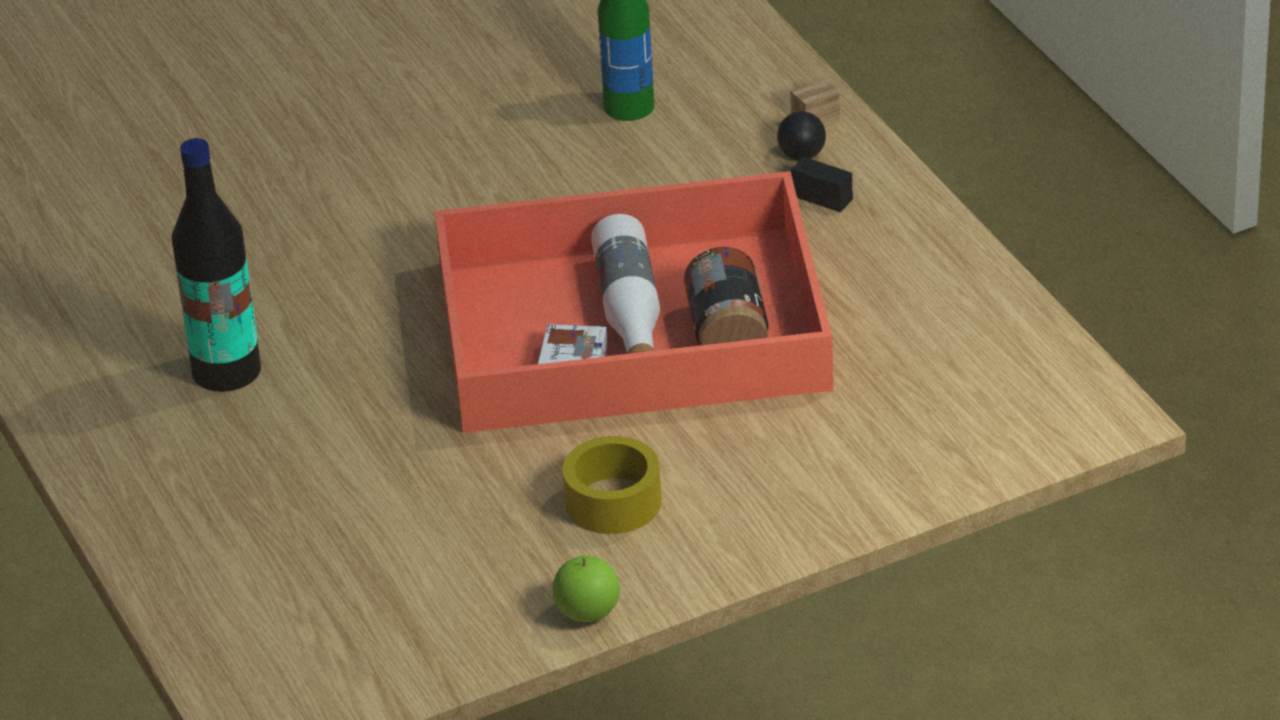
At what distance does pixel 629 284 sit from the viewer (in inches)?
173.69

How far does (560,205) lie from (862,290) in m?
0.349

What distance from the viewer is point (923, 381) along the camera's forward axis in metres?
4.357

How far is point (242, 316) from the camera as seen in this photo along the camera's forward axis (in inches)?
171.41

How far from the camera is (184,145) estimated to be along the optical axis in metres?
4.244

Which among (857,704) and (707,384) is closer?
(707,384)

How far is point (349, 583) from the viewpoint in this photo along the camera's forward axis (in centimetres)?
414.9

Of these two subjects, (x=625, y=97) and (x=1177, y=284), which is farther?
(x=1177, y=284)

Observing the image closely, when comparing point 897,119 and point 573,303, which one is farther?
point 897,119

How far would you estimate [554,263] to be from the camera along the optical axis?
4.546 meters

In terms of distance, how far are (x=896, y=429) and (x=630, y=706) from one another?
41.37 inches

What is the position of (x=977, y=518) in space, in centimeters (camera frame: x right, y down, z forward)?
(34.9, 16.4, 419.6)

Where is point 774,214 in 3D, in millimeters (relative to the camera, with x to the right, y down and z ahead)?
(151, -164, 4562)

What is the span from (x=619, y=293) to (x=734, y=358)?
0.563 ft

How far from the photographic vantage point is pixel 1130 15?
237.19 inches

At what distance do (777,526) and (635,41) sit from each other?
2.473ft

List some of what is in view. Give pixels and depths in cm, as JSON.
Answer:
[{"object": "jar", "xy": [725, 297], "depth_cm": 435.4}, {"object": "bottle", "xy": [626, 280], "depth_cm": 441.8}]

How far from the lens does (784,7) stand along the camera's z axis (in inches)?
254.75
